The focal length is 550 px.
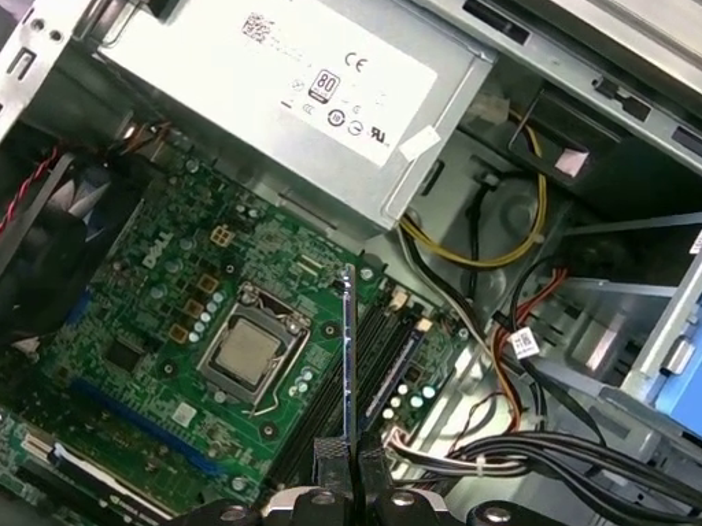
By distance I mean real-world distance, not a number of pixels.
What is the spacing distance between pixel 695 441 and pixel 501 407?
119 mm

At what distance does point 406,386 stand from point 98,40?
25.2cm

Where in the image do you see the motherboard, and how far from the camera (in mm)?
(144, 285), 341 mm

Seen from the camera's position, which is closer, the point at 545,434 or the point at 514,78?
the point at 514,78

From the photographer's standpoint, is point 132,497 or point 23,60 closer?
point 23,60

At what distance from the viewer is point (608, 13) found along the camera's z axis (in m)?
0.198

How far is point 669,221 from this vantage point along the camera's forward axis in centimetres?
25.6

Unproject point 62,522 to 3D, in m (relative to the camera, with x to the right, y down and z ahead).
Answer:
(-0.184, 0.166, 0.337)

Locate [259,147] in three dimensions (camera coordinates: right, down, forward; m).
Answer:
(-0.035, -0.044, 0.206)

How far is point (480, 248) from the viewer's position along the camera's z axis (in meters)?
0.364

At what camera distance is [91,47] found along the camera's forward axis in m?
0.203

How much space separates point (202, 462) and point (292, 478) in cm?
5.7

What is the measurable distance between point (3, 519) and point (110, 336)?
124 mm

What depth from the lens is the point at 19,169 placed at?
0.200 m

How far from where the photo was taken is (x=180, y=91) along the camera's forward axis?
0.669ft

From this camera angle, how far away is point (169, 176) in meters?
0.340

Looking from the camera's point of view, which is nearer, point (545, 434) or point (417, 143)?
point (417, 143)

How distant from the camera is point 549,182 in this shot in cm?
36.0
